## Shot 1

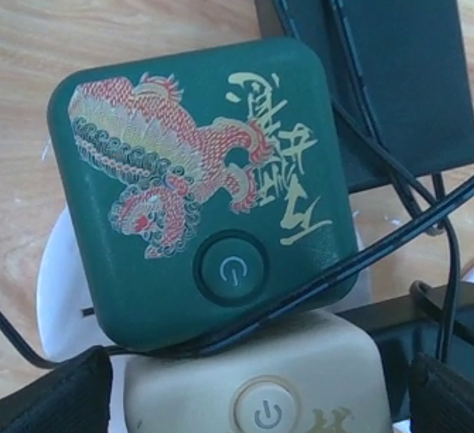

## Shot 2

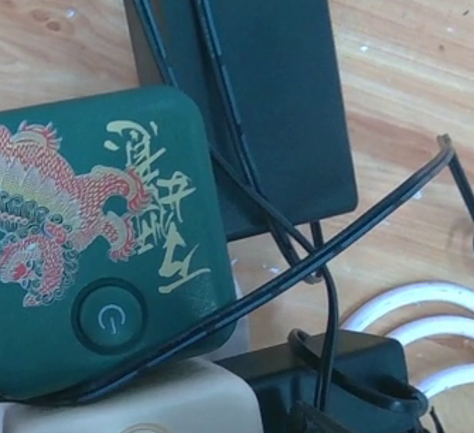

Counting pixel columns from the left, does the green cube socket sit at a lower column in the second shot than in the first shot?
Yes.
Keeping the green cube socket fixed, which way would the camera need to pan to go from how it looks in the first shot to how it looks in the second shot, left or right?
Right.
